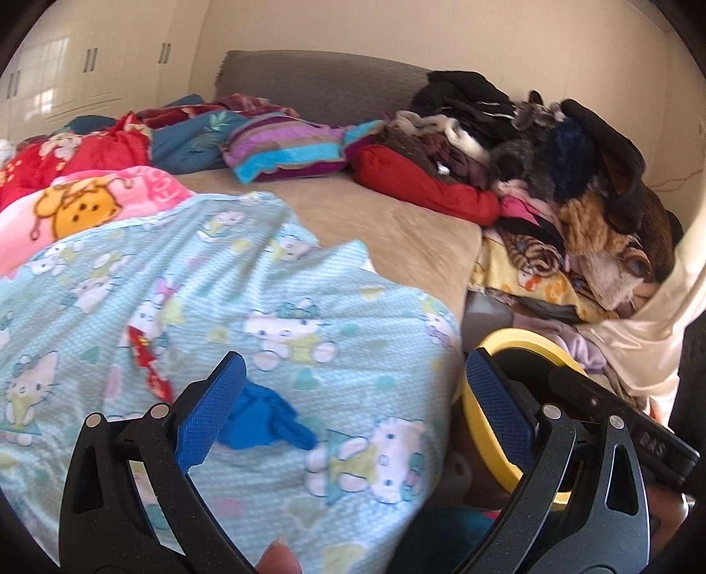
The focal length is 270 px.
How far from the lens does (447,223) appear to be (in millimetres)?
737

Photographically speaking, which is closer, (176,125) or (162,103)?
(176,125)

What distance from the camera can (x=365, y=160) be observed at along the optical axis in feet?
2.575

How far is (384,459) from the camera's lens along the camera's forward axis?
0.642 ft

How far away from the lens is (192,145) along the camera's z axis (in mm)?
642

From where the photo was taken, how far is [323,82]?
1316mm

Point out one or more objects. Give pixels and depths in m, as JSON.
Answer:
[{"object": "Hello Kitty blanket", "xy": [264, 287], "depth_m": 0.331}]

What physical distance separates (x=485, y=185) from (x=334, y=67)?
1.186 meters

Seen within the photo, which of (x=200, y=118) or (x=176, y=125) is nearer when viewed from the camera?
(x=176, y=125)

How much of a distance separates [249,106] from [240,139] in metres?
0.709

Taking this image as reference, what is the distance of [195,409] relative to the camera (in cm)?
6.6

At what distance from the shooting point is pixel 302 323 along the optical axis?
0.991ft

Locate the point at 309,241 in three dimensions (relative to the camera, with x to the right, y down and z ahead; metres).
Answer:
(-0.073, -0.069, 0.458)

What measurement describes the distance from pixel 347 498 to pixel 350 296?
0.780 feet

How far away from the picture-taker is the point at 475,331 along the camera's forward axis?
2.800 feet

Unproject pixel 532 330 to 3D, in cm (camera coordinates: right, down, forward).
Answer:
(56.9, 15.5, 71.2)

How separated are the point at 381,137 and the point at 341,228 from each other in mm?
481

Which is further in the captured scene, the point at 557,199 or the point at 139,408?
the point at 557,199
